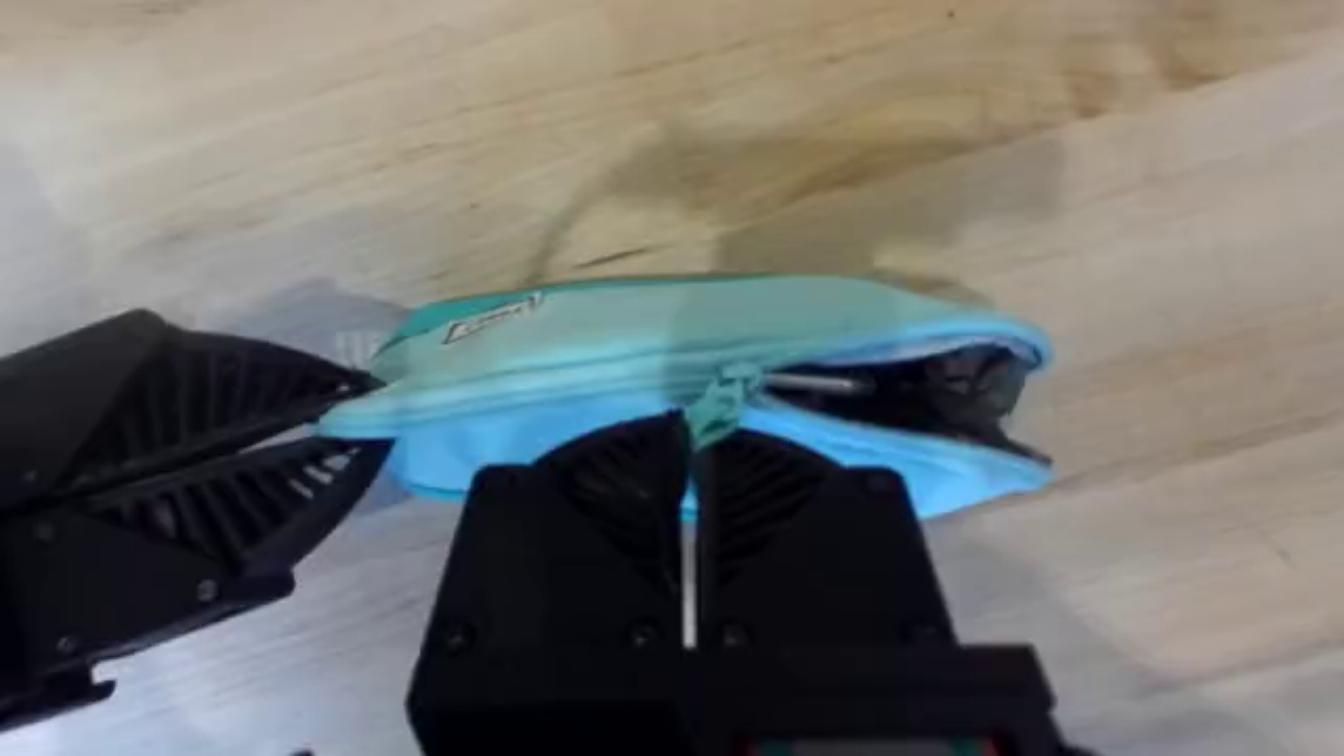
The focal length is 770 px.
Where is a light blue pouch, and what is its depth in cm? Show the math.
Pixel: (851, 366)
Edges: (378, 376), (1014, 402)
Size in pixels = √((1014 − 378)² + (402 − 376)²) = 637 px
True size ≈ 20.4 cm
Depth = focal length × true size / size in pixels = 770 × 20.4 / 637 = 24.7 cm
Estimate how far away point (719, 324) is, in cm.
22.3
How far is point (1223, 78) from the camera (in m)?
0.290
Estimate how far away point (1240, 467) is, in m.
0.303
